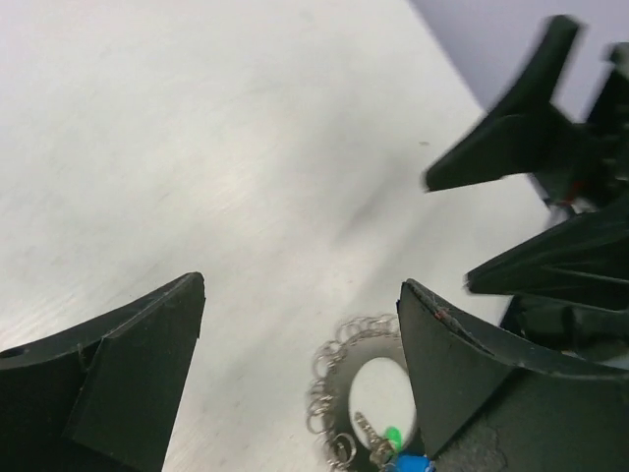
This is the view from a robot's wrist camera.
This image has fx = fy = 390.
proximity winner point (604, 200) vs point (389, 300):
Point (604, 200)
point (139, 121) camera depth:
319 mm
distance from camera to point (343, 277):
385 mm
